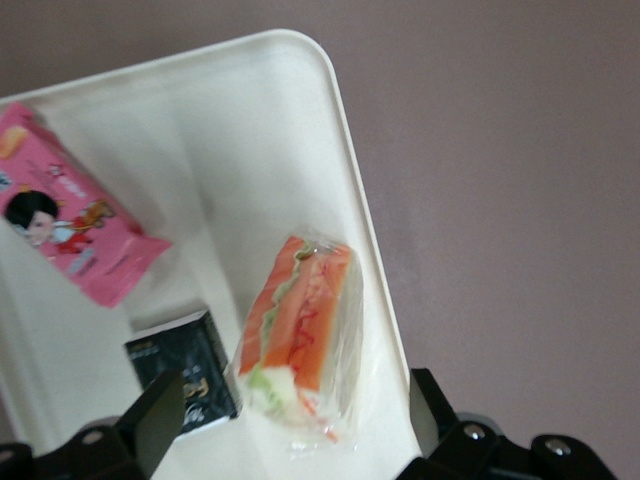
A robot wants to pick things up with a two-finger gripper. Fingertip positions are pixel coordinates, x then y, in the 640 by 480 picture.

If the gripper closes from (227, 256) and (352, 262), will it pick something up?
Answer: No

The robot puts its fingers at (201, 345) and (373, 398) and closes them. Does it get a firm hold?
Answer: Yes

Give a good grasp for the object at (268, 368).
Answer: [[213, 366], [354, 369]]

